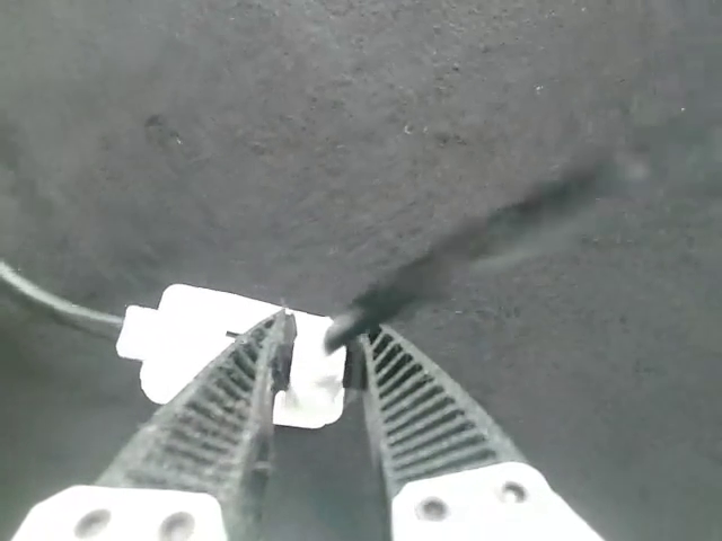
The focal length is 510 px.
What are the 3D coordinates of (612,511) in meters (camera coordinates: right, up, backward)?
(0.075, -0.072, -0.149)

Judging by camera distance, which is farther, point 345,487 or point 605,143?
point 605,143

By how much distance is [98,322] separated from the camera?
14.2 centimetres

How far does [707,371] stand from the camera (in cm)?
16.2

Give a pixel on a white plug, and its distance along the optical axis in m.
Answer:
(185, 337), 0.134 m

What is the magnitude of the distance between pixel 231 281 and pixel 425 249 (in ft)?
0.195

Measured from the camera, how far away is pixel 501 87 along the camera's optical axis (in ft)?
0.576

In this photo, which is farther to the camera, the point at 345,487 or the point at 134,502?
the point at 345,487

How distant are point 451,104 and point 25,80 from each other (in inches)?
5.24

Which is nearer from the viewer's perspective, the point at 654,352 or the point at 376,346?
the point at 376,346

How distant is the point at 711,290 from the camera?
0.554 ft

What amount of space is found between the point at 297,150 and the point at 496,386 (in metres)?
0.094

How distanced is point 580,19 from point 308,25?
0.323 feet

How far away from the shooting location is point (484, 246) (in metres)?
0.162

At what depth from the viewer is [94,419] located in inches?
5.36

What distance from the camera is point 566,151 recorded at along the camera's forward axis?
0.569ft

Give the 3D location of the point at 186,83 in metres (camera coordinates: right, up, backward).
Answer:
(-0.053, 0.056, -0.161)

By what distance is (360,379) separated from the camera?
0.116 metres
